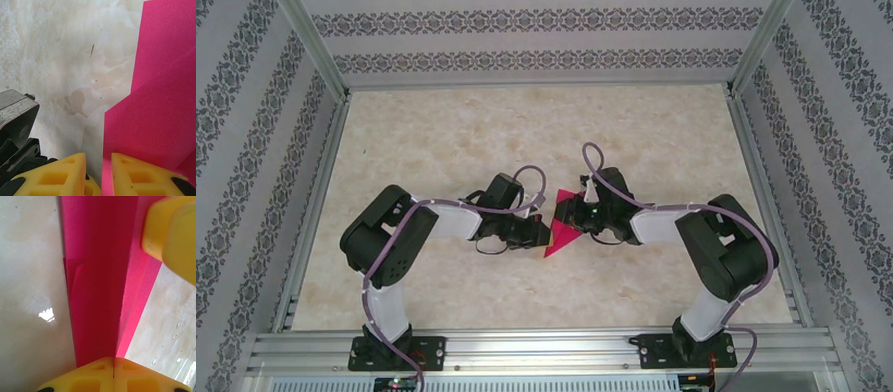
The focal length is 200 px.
Question: Quick one: lateral offset from the jaws to the paper at 98,275?
Answer: 0.6cm to the left.

Question: Compute the depth of the paper at 98,275 in camera coordinates.
Answer: I'd estimate 7.8cm.

